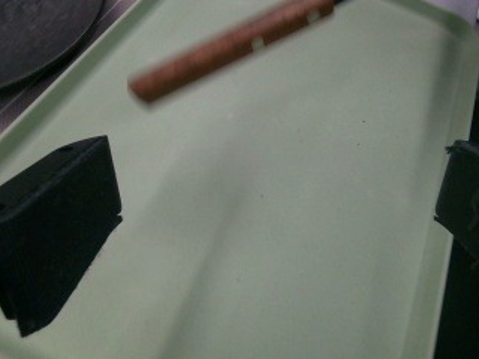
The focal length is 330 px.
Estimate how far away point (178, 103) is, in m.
0.224
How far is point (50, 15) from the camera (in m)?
0.228
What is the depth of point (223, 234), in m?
0.191
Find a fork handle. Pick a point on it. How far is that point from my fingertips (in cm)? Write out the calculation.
Where the fingertips would meet: pixel (270, 165), depth ≈ 10.8 cm
Fork handle: pixel (231, 48), depth ≈ 14.0 cm
Ahead = object depth - fingertip depth = 14.0 - 10.8 = 3.2 cm
Right of the fingertips ≈ -1.5 cm
Down from the fingertips ≈ -5.2 cm
Total distance = √(ahead² + right² + down²) = √(3.2² + (-1.5)² + (-5.2)²) = 6.3 cm
